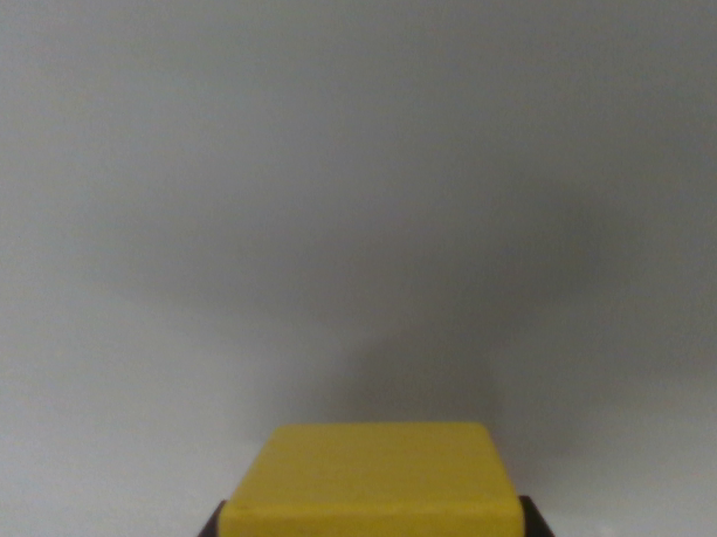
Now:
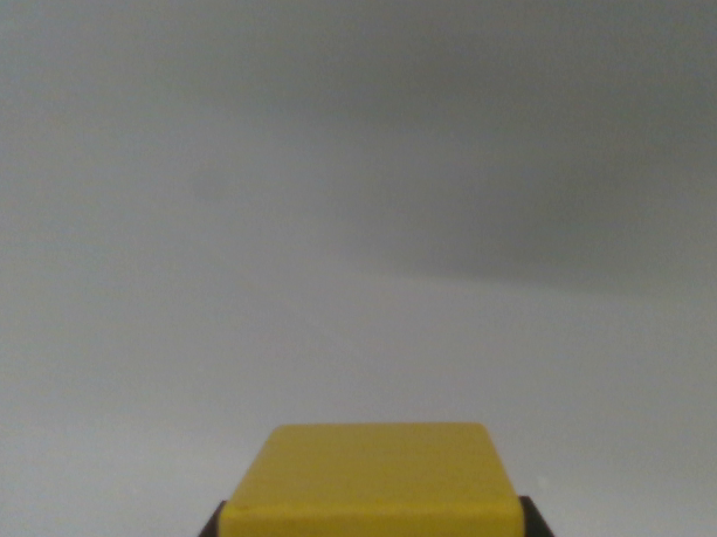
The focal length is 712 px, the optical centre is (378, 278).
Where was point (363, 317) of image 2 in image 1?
[319, 264]
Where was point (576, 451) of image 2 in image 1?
[664, 480]
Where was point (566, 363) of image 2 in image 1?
[651, 337]
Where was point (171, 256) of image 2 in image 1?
[7, 164]
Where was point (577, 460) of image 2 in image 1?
[665, 495]
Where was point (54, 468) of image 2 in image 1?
out of view
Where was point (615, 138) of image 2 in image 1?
out of view
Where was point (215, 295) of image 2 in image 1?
[80, 228]
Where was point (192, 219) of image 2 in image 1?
[39, 102]
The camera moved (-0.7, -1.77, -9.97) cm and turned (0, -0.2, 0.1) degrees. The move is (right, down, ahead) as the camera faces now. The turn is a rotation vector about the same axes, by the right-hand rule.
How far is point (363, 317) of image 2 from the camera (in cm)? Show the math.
Match in image 1: (319, 264)
Lens distortion: small
Without the rotation = (319, 264) rotated by (0, 0.2, -0.1) degrees = (321, 264)
Parallax in y = 264 - 317 = -53 px
Pixels from centre = 264 - 278 = -14 px
Depth = (focal length * move down - pixels from centre * move ahead) / parallax = (712 * (-1.77) - (-14) * (-9.97)) / (-53) = (-1260.24 - 139.58) / (-53) = -1399.82 / (-53) = 26.4 cm
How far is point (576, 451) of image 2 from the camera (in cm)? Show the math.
Match in image 1: (664, 480)
Lens distortion: small
Without the rotation = (664, 480) rotated by (0, 0.2, -0.1) degrees = (667, 480)
Parallax in x = 667 - 576 = 91 px
Pixels from centre = 667 - 378 = 289 px
Depth = (focal length * move right - pixels from centre * move ahead) / parallax = (712 * (-0.7) - 289 * (-9.97)) / 91 = (-498.4 - (-2881.33)) / 91 = 2382.93 / 91 = 26.2 cm
